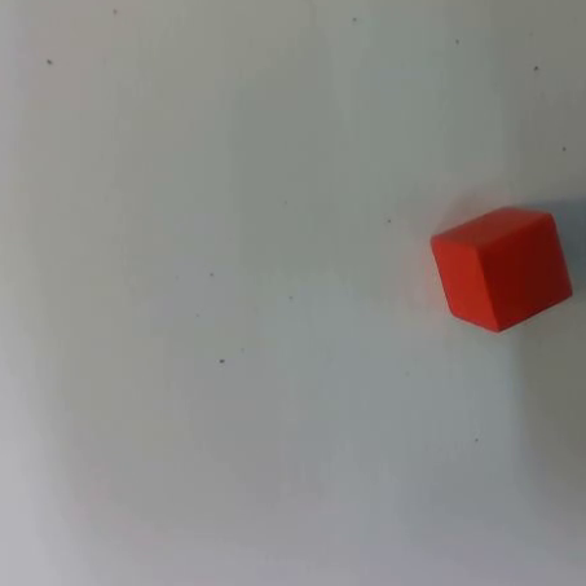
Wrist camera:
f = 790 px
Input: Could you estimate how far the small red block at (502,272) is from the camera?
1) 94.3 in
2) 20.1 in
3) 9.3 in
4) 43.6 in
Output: 3)
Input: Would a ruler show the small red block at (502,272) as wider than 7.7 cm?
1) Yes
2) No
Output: 2)
